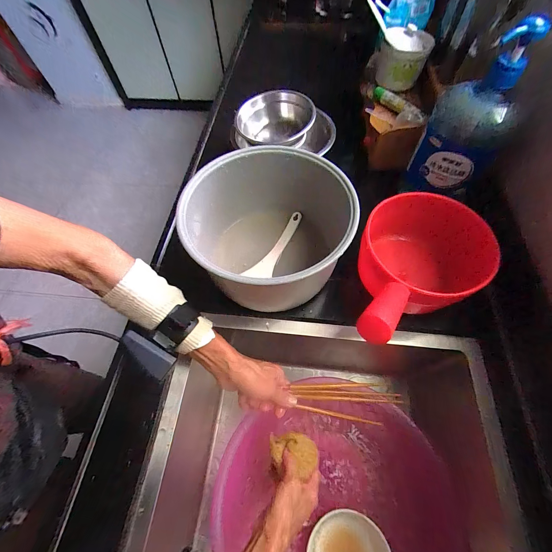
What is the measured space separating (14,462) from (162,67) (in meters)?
2.33

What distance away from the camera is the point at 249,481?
47.7 cm

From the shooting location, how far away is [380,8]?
0.57 metres

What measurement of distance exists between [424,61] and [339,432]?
75.0 cm

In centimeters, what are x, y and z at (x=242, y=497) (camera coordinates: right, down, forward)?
(-5.8, 38.2, 45.7)

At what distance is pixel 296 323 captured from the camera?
427 mm

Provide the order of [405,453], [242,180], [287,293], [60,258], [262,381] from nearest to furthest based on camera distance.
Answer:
[60,258] < [262,381] < [287,293] < [242,180] < [405,453]

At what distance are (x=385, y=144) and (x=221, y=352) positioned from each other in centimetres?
51.6

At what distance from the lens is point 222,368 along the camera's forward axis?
34.4cm

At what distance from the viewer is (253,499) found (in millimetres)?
463

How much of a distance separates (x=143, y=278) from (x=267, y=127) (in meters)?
0.46

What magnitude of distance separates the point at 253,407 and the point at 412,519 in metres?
0.35

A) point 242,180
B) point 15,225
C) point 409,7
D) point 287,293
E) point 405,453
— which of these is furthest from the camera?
point 409,7

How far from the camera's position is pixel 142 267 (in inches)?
12.84

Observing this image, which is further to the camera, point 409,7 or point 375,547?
point 409,7

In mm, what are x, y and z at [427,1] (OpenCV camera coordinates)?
(326, -591, 571)

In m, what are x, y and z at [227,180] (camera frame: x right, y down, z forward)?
(-0.081, -0.159, 0.443)

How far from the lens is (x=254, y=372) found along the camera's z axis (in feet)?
1.15

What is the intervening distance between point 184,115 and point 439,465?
257.0 centimetres

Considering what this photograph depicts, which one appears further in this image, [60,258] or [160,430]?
[160,430]

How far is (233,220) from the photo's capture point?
50.1cm

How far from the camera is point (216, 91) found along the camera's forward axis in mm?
1916

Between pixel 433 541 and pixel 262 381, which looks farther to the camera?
pixel 433 541
